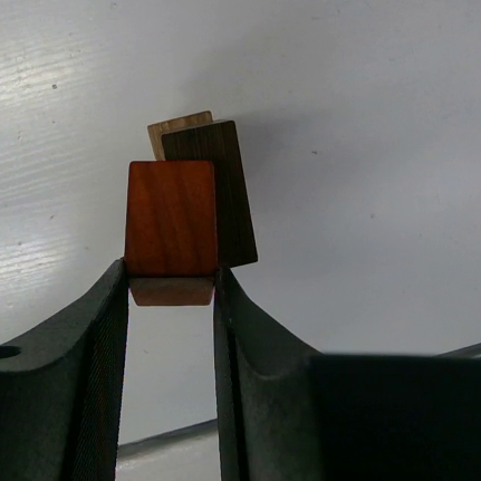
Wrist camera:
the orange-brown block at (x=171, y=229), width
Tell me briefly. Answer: Probably around 2.8 cm.
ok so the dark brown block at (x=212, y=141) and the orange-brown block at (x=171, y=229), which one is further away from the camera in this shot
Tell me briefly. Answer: That would be the dark brown block.
